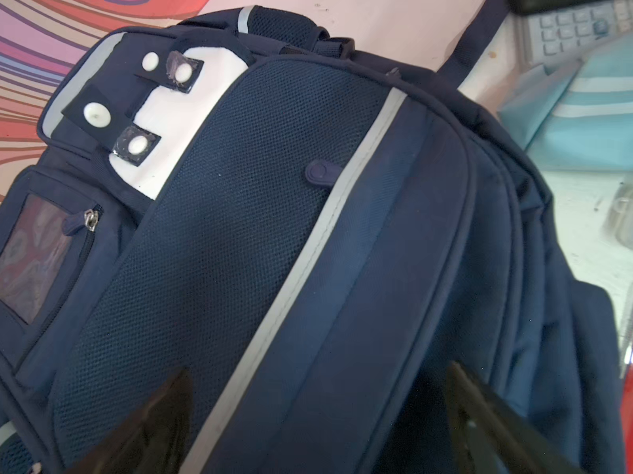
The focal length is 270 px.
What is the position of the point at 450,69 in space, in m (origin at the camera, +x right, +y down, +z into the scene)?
(0.117, -0.138, 0.235)

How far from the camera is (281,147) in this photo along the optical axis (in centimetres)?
15.6

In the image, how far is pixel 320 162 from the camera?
145 millimetres

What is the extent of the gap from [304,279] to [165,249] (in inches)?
3.37

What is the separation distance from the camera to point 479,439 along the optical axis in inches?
2.98

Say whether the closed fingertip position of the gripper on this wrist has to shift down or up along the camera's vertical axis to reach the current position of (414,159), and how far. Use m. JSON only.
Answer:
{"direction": "up", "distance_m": 0.087}

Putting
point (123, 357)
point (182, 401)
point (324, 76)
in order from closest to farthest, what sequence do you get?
point (182, 401) → point (123, 357) → point (324, 76)

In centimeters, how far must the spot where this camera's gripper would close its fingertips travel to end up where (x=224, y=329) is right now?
5.6

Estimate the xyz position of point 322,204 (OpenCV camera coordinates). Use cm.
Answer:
(0.3, -1.6, 13.9)

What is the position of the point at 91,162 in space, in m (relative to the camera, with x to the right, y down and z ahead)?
(-0.176, -0.054, 0.199)

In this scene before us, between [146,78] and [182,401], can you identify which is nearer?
[182,401]

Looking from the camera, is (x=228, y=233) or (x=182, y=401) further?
(x=228, y=233)

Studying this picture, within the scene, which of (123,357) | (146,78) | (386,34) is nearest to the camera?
(123,357)

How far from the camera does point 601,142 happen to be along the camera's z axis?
0.170m

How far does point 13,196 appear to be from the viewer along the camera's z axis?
236mm

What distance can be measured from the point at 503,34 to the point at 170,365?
34.6cm

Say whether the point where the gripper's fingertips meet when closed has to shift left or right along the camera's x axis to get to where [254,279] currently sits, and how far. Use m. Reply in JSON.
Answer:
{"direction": "left", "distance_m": 0.028}

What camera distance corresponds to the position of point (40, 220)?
8.51 inches

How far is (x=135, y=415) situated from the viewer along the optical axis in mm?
68

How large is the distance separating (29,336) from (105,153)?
12.8 centimetres

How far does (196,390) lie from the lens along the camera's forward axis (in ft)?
0.293

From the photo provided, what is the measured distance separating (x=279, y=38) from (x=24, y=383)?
313mm

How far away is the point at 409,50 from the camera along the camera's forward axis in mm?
258

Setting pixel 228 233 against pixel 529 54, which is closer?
pixel 228 233

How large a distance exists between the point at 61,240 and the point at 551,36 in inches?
16.11

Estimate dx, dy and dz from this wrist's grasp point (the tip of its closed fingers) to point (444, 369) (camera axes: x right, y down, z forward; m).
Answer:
(0.060, 0.006, 0.025)

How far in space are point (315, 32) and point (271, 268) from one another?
222mm
